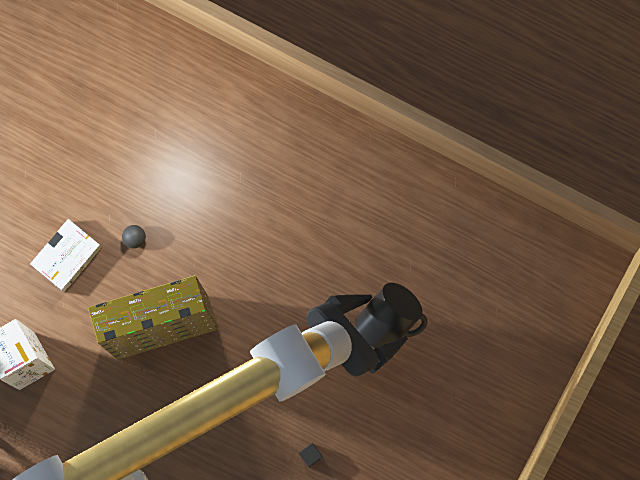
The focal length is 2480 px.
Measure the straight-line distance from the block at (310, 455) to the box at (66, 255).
0.5 m
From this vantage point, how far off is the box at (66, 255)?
4.1 m
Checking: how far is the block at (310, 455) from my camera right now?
4.1 m
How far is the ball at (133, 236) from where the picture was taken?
4.1 m
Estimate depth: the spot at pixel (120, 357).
4.1 m
